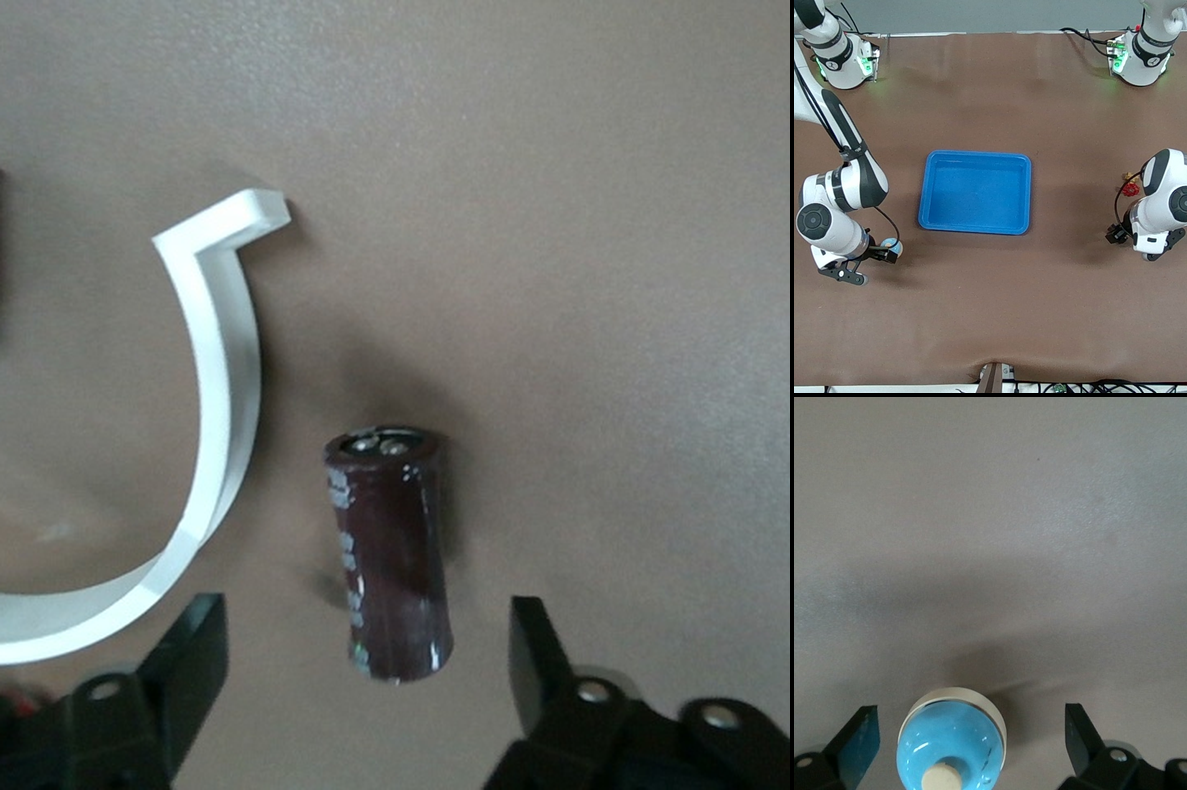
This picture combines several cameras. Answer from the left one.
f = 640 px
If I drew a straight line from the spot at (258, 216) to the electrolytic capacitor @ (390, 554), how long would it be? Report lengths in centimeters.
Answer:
8.3 cm
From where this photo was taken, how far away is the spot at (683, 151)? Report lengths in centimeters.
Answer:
15.0 cm
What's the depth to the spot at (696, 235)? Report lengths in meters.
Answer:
0.155 m
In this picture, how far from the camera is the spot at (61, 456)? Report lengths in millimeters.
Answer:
184 mm
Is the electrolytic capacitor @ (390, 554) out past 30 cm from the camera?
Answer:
nope
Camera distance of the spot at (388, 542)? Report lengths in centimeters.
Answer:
15.1 cm
